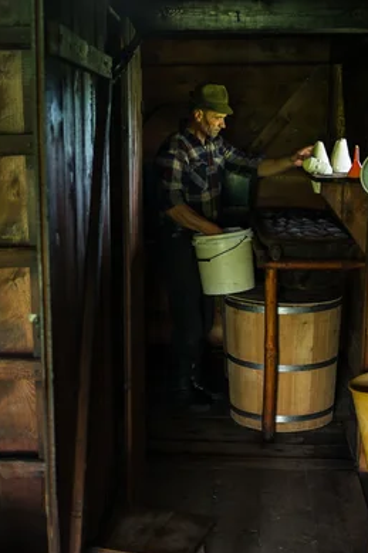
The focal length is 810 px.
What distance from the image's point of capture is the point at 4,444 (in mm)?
3944

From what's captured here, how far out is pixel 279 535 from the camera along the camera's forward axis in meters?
4.66

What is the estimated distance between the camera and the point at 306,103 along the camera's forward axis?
7394mm

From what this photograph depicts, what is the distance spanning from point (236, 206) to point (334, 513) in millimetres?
3457

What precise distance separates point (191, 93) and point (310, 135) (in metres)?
1.27

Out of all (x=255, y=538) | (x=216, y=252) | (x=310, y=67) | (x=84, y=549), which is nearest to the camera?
(x=84, y=549)

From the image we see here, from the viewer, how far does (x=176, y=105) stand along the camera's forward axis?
293 inches

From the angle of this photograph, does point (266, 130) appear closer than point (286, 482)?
No

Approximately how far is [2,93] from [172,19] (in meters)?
2.03

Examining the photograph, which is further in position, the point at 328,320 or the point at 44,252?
the point at 328,320

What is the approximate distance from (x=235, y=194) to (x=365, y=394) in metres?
3.42

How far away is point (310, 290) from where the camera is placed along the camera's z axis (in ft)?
20.4

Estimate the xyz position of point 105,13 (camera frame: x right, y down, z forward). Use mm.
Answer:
(-367, -1230, 3915)

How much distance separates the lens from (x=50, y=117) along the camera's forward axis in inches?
106

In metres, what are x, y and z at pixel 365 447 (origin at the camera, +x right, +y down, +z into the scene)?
(1.05, 0.98, 4.65)

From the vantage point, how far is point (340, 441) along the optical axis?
5995mm

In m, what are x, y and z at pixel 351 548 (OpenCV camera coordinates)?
(0.94, 1.52, 4.48)

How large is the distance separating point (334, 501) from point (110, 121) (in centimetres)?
275

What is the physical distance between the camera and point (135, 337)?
445 centimetres

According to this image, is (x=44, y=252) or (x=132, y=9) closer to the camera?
(x=44, y=252)

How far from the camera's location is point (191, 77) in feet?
24.4

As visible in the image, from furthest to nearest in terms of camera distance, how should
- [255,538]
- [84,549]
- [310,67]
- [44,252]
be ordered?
[310,67]
[255,538]
[84,549]
[44,252]

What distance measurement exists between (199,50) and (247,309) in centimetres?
260
